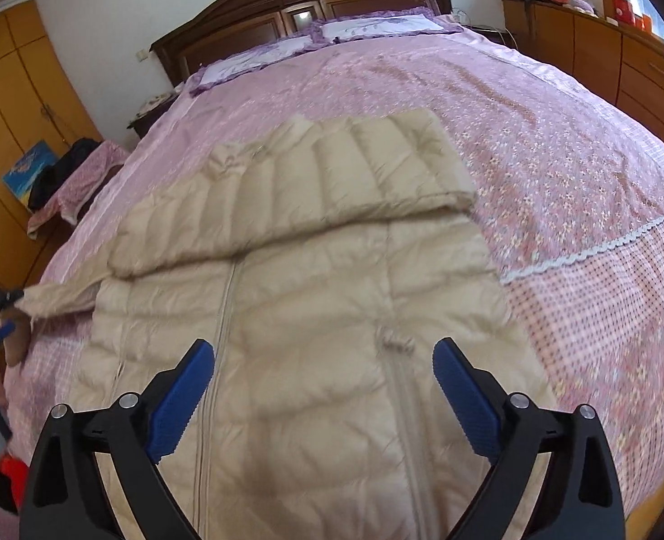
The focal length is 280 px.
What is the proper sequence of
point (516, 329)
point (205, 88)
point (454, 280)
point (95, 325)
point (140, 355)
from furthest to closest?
point (205, 88) → point (95, 325) → point (140, 355) → point (454, 280) → point (516, 329)

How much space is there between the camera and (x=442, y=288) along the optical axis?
0.558 feet

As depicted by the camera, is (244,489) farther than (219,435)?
No

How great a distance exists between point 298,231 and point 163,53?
6.937ft

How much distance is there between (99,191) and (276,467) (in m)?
1.775

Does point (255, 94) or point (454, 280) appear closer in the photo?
point (454, 280)

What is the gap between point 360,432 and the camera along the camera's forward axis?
0.128m

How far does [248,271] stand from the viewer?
0.756 ft

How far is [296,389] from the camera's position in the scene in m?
0.151

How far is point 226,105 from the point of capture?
0.731 meters

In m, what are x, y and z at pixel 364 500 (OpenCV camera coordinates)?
(0.017, 0.115, 0.103)

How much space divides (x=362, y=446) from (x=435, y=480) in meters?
0.043

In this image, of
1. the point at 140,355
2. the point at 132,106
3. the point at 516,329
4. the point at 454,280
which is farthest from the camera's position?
the point at 132,106

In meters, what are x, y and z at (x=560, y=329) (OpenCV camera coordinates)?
(0.156, 0.041, 0.139)

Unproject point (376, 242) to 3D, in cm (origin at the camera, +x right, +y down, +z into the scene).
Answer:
(3.3, -2.0, 20.3)

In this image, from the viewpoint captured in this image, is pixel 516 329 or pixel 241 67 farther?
pixel 241 67

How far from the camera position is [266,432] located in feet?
0.450

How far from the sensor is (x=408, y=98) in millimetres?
429

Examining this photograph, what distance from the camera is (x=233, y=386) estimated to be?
0.160 m

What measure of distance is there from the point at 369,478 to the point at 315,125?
37.7cm

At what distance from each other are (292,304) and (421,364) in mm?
95

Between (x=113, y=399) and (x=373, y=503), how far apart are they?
226 mm

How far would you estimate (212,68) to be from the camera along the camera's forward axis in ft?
4.036
